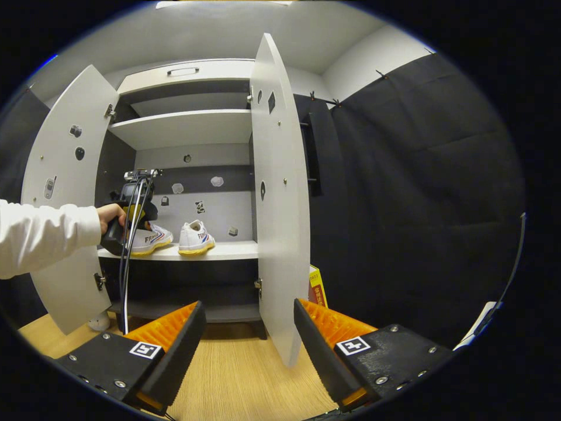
[request] depth of the spot at (220, 182)
Use a full sentence.
[reply] The spot at (220, 182) lies at roughly 738 millimetres from the camera.
[request] How far is the spot at (353, 150) from where the picture was taken? Use a full sentence.
[reply] The camera sees the spot at (353, 150) at a depth of 1022 millimetres.
[request] Find the distance between the spot at (363, 276) and the camera. Use a full sentence.
[reply] From the look of it, the spot at (363, 276) is 894 millimetres from the camera.
[request] Need depth of the spot at (252, 201) from the camera. Use a full sentence.
[reply] The spot at (252, 201) appears at a camera distance of 747 millimetres.
[request] I want to know how far the spot at (315, 106) is from the camera. Use a full sentence.
[reply] In camera coordinates, the spot at (315, 106) has a depth of 1109 millimetres.
[request] what is distance of the spot at (177, 109) to the camera
Use a full sentence.
[reply] From the lens, the spot at (177, 109) is about 599 millimetres away.
[request] What is the distance between the camera and the spot at (186, 183)? Use a full sentence.
[reply] The camera sees the spot at (186, 183) at a depth of 694 millimetres.
